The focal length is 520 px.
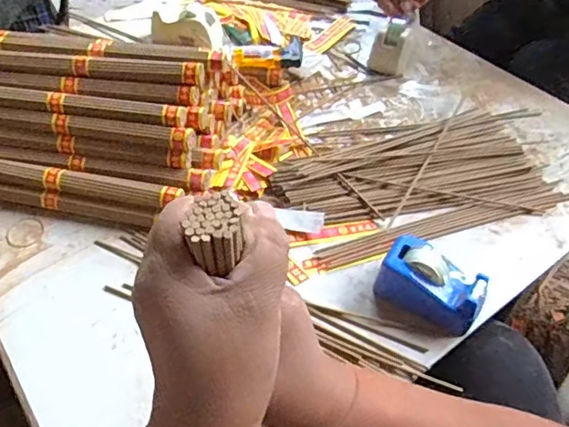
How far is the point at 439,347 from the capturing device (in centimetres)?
51.8

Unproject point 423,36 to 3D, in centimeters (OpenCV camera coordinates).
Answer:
(22.5, -28.9, 86.4)

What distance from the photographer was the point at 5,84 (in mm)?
611

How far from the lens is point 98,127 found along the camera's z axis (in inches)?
23.44

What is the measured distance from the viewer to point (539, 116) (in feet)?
2.449

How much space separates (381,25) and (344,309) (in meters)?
0.567

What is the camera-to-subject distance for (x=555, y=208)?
0.633 metres

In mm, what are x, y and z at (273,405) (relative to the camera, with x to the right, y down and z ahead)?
(-6, 98, 265)

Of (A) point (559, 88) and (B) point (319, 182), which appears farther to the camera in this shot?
(A) point (559, 88)

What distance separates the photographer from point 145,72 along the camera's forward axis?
0.607 m

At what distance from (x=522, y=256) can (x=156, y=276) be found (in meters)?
0.498

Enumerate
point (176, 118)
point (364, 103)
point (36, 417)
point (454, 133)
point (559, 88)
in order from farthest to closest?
point (559, 88), point (364, 103), point (454, 133), point (176, 118), point (36, 417)

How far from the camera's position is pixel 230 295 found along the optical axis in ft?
0.675

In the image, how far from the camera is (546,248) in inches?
23.62

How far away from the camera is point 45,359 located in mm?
485

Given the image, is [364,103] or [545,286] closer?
[364,103]

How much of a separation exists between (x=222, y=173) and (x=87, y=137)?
17.0 cm

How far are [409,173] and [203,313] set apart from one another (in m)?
0.483

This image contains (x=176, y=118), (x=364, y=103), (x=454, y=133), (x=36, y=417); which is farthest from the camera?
(x=364, y=103)

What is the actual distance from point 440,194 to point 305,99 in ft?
0.814

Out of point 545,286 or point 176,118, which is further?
point 545,286

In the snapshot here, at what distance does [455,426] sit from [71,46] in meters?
0.610

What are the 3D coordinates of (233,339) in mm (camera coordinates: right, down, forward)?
(-20, 50, 201)
